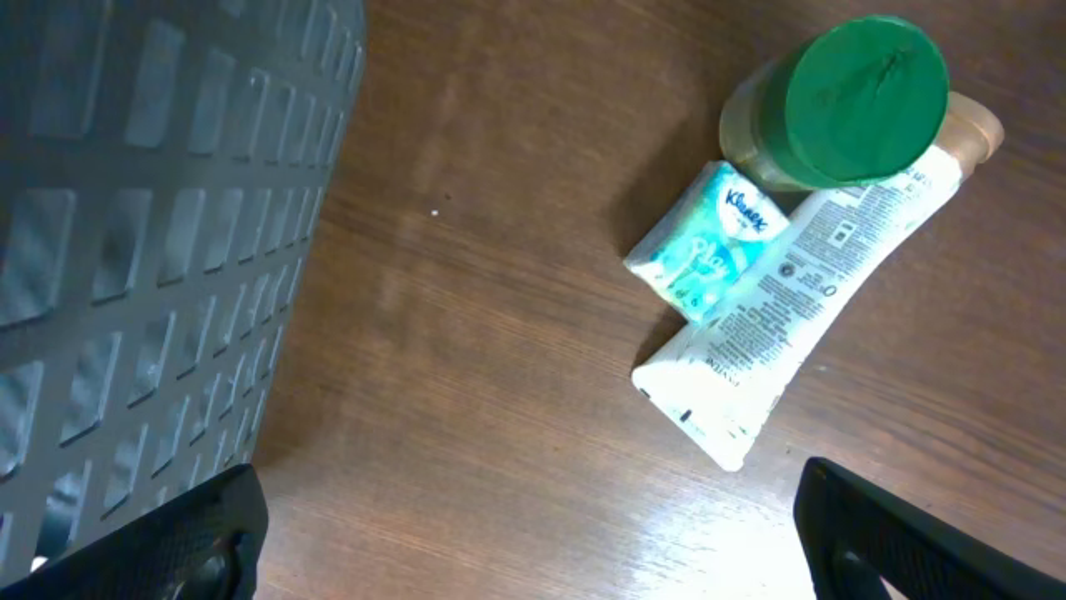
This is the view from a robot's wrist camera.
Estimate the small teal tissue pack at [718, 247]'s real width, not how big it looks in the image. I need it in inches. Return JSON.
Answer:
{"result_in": 1.9}
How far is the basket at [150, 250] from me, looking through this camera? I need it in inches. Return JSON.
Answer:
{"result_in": 5.2}
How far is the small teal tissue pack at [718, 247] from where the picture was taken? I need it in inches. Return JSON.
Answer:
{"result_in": 10.9}
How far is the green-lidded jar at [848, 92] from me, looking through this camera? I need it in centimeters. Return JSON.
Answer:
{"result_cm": 21.6}
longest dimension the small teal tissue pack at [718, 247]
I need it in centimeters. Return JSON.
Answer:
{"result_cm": 7.4}
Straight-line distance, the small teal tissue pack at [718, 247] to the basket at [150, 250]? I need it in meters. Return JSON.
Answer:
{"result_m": 0.239}
